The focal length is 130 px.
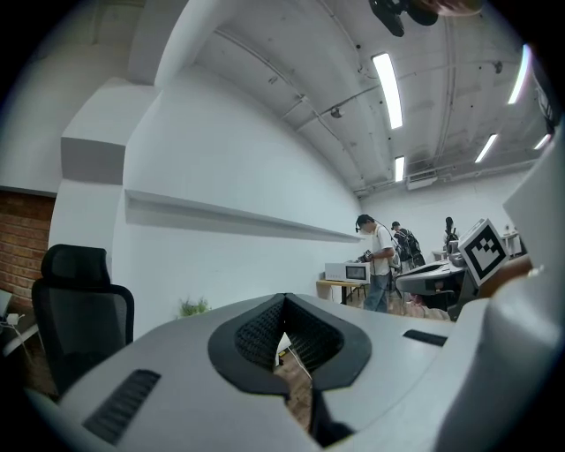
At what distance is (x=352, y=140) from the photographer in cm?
238.8

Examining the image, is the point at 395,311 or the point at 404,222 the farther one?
the point at 404,222

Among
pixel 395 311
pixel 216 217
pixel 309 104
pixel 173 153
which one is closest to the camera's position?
pixel 173 153

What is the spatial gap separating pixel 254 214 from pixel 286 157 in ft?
3.085

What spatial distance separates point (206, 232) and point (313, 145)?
2491mm

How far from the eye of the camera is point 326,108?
5.095 ft

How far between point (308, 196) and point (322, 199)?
1.458 feet

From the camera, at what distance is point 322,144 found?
230.7 centimetres

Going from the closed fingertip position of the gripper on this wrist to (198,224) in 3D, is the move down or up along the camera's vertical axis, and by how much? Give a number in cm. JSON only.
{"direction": "up", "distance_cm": 7.0}

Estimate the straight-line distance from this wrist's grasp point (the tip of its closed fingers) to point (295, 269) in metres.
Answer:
1.490

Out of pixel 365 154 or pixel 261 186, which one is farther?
pixel 365 154

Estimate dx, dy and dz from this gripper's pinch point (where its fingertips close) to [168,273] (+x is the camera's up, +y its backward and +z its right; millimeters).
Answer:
(-234, -531, -727)

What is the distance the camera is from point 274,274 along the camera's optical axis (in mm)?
1284

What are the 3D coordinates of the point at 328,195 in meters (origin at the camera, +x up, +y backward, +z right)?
(0.576, -2.313, 0.815)

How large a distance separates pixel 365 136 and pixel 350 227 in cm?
209.8

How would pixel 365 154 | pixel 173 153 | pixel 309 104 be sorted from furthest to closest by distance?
pixel 365 154 → pixel 309 104 → pixel 173 153

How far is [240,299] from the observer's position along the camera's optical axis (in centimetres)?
96.5

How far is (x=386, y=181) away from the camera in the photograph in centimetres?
381.7

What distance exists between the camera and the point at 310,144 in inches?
87.93

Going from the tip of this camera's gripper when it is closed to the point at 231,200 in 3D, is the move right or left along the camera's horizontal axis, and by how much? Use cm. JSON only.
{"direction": "left", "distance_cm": 38.5}

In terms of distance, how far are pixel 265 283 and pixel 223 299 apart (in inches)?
16.25

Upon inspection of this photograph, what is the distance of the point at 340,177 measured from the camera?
10.851 feet

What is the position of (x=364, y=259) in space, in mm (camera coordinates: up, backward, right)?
(-418, -1500, 1010)

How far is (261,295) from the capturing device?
3.679 ft

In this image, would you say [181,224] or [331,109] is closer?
[181,224]

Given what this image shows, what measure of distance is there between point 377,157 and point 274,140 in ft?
9.908

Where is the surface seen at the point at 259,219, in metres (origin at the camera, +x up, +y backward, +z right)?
(0.072, -1.229, -0.228)
